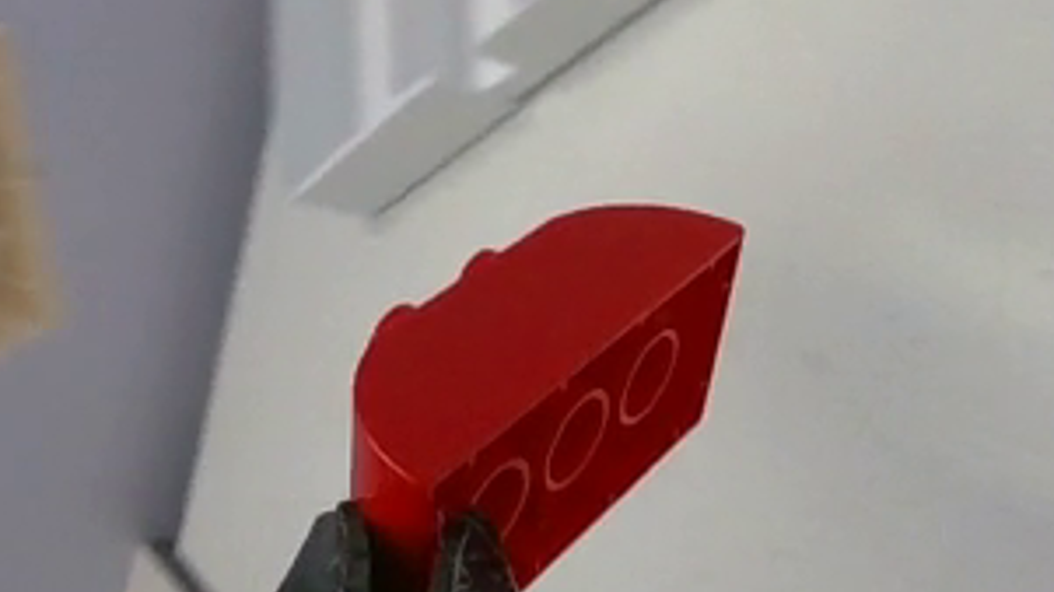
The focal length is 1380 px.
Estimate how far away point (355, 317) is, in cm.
63.4
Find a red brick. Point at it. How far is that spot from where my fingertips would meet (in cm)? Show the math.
Where the fingertips would meet: at (412, 549), depth ≈ 14.9 cm
Red brick: at (548, 425), depth ≈ 14.7 cm
Ahead = object depth - fingertip depth = 14.7 - 14.9 = -0.2 cm
Right of the fingertips ≈ 1.4 cm
Down from the fingertips ≈ -1.3 cm
Distance = sqrt(ahead^2 + right^2 + down^2) = sqrt((-0.2)^2 + 1.4^2 + (-1.3)^2) = 1.9 cm
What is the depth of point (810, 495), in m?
0.385
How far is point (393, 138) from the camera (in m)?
0.558
